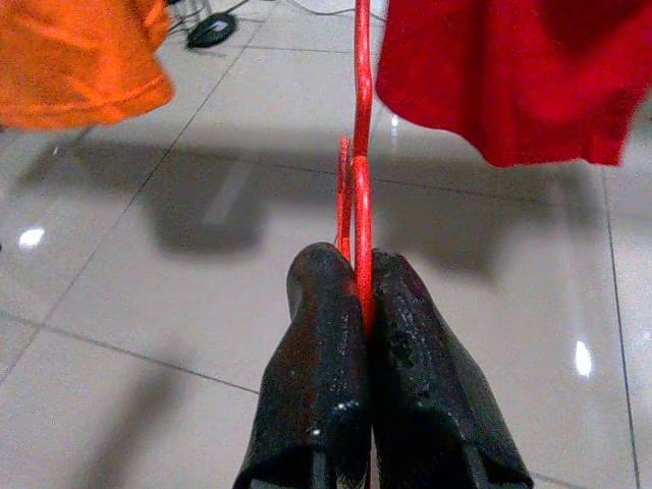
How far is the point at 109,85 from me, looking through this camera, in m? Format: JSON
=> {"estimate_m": 0.364}
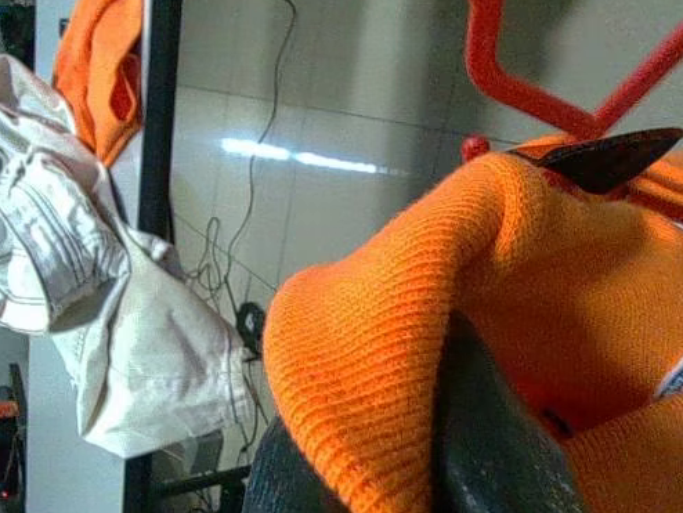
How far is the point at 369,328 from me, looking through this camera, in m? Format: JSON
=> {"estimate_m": 0.064}
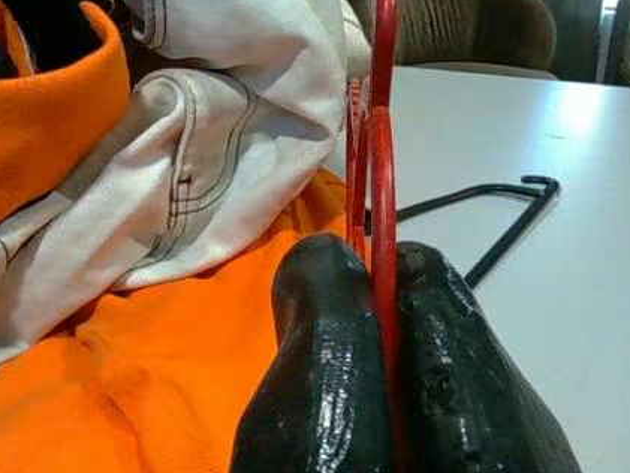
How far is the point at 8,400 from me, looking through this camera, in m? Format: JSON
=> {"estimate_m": 0.198}
